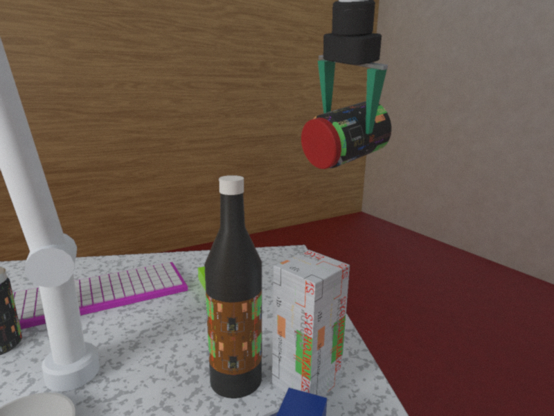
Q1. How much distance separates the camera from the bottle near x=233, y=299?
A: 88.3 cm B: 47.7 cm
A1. B

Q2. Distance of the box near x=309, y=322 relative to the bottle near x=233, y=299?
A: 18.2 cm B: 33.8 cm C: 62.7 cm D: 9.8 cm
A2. D

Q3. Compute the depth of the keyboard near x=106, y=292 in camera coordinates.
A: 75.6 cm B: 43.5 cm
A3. A

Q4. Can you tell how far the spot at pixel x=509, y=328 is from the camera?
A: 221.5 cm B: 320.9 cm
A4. A

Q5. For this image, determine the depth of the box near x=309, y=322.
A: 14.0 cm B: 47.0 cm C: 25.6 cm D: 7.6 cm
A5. B

